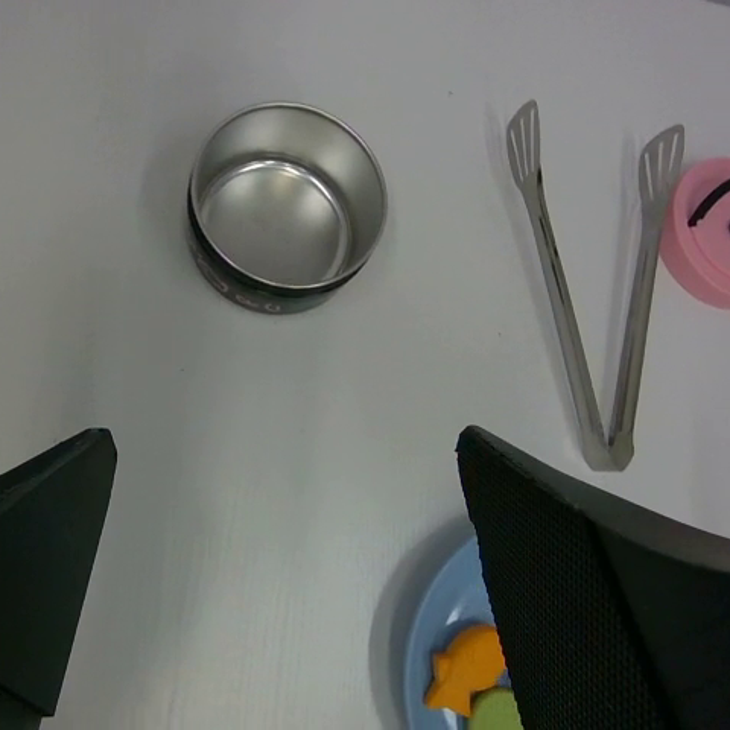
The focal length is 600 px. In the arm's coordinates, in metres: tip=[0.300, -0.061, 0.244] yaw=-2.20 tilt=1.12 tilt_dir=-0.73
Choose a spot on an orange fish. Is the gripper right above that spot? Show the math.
Orange fish: at (470, 668)
Spot straight below the gripper: (208, 482)
Gap right in the picture ≈ 0.160 m
Gap up in the picture ≈ -0.110 m
Picture right, in the arm's axes = (cos(yaw), sin(yaw)) = (cos(-2.20), sin(-2.20)) = (-0.589, -0.808)
Picture up, in the arm's axes = (-sin(yaw), cos(yaw)) = (0.808, -0.589)
Move = gap right × picture right + gap up × picture up = 0.160 × (-0.589, -0.808) + (-0.110) × (0.808, -0.589) = (-0.183, -0.064) m
Target = tip + move = (0.300, -0.061) + (-0.183, -0.064) = (0.117, -0.125) m
Length of the move = √((-0.183)² + (-0.064)²) = 0.194 m
Lined up (within 0.02 m)? 0.194 ≥ 0.02, so no
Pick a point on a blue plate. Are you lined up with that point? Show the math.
Blue plate: at (457, 599)
Spot straight below the gripper: (208, 482)
Gap right in the picture ≈ 0.158 m
Gap up in the picture ≈ -0.071 m
Picture right, in the arm's axes = (cos(yaw), sin(yaw)) = (cos(-2.20), sin(-2.20)) = (-0.589, -0.808)
Picture up, in the arm's axes = (-sin(yaw), cos(yaw)) = (0.808, -0.589)
Move = gap right × picture right + gap up × picture up = 0.158 × (-0.589, -0.808) + (-0.071) × (0.808, -0.589) = (-0.150, -0.086) m
Target = tip + move = (0.300, -0.061) + (-0.150, -0.086) = (0.150, -0.147) m
Length of the move = √((-0.150)² + (-0.086)²) = 0.173 m
Lined up (within 0.02 m)? 0.173 ≥ 0.02, so no
